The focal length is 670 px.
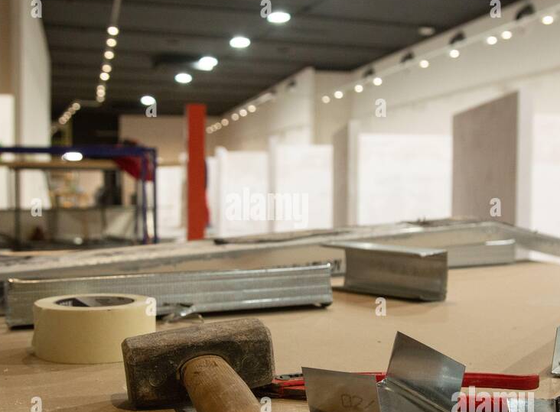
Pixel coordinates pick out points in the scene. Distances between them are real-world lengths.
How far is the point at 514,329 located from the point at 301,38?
10.1m

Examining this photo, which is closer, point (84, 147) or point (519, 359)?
point (519, 359)

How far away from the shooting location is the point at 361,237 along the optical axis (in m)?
2.71

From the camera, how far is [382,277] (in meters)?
2.15

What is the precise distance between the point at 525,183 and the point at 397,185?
3.82 m

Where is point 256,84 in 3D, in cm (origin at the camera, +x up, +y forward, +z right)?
(284, 1601, -55)

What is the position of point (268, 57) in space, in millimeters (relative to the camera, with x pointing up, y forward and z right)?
(2773, 12832, -211)

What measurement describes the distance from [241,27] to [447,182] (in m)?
4.51

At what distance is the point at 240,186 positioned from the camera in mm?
11017

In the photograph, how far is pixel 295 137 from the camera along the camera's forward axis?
48.4 ft

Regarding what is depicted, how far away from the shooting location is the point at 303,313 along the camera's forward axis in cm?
184

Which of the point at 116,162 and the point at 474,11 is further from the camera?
the point at 474,11

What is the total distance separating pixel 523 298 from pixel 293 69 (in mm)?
12542

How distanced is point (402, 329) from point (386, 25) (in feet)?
31.0

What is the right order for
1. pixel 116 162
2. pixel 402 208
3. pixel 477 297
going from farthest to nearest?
pixel 402 208 → pixel 116 162 → pixel 477 297

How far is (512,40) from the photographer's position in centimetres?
928

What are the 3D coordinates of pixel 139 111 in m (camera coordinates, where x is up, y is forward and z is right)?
(2.83, 20.30, -4.20)

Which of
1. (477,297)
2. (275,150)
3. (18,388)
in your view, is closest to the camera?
(18,388)

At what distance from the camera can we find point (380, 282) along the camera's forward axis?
2156 millimetres

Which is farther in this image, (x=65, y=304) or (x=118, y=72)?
(x=118, y=72)

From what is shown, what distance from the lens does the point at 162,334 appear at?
3.32ft

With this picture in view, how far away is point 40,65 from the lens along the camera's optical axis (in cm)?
972

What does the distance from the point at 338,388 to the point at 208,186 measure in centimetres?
1242
